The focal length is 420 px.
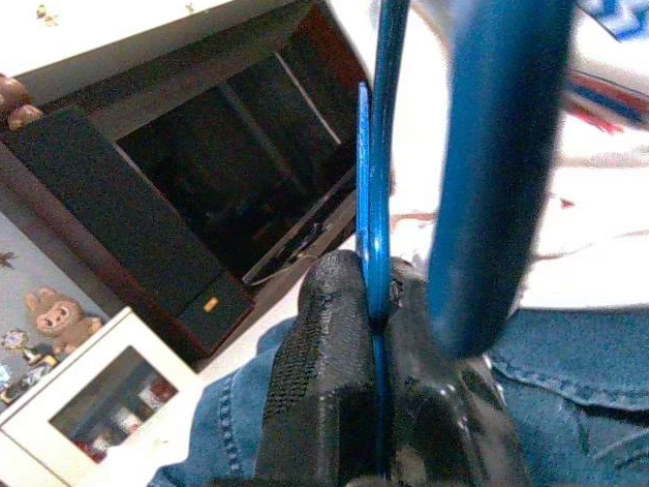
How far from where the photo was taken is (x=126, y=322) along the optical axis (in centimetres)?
118.2

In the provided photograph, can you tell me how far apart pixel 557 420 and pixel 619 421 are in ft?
0.07

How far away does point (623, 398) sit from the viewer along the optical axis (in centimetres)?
15.8

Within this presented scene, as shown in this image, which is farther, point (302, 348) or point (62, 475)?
point (62, 475)

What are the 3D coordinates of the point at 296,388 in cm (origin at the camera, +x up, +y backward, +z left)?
(-2.1, -6.1, 0.4)

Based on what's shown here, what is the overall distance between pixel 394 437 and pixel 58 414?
1263 millimetres

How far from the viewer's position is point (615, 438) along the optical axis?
0.15 metres

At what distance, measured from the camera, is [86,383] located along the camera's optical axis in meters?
1.09

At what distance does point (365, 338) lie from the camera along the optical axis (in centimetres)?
6.7

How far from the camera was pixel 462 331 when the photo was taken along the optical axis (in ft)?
0.22

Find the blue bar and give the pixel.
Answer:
[374, 232]

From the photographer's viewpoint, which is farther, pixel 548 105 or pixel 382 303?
pixel 382 303

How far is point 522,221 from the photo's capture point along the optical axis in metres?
0.06

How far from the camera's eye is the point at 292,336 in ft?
0.23

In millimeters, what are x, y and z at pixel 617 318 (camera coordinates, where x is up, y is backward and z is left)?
(-37, -203, -143)

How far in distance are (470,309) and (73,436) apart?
1.29 metres

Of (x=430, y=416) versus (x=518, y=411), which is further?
(x=518, y=411)
